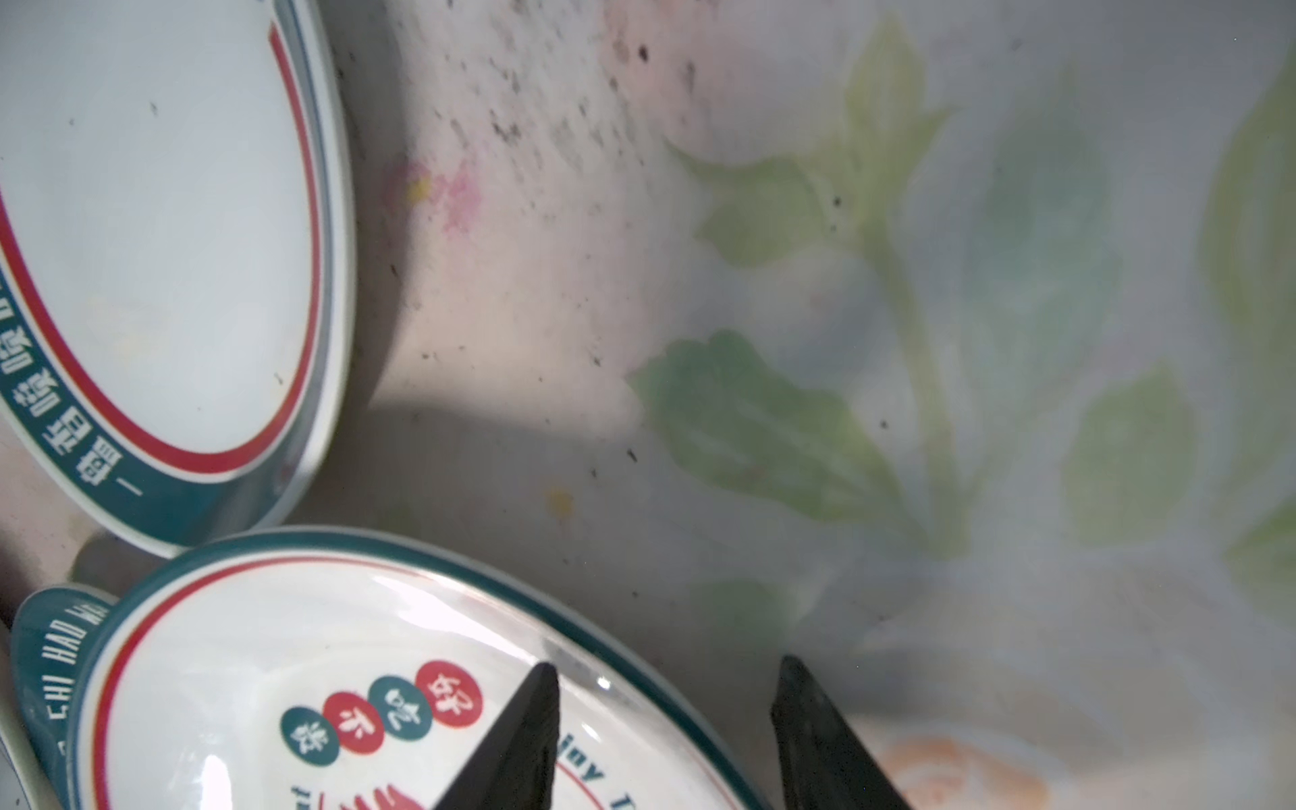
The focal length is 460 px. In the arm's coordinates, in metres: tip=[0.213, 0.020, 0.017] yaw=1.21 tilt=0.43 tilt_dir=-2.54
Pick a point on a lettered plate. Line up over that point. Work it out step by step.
Lettered plate: pixel (177, 240)
Going straight down, the gripper lands at: (654, 678)
Error right in the picture ≈ -0.142 m
Error up in the picture ≈ 0.087 m
Picture right, in the arm's axes = (cos(yaw), sin(yaw)) = (cos(1.21), sin(1.21)) = (0.353, 0.936)
Picture up, in the arm's axes = (-sin(yaw), cos(yaw)) = (-0.936, 0.353)
Move = error right · picture right + error up · picture up = -0.142 · (0.353, 0.936) + 0.087 · (-0.936, 0.353) = (-0.132, -0.102) m
Target = tip + move = (0.213, 0.020) + (-0.132, -0.102) = (0.081, -0.082) m
Length of the move = √((-0.132)² + (-0.102)²) = 0.167 m
Lined up to begin with (within 0.02 m)? 0.167 ≥ 0.02, so no
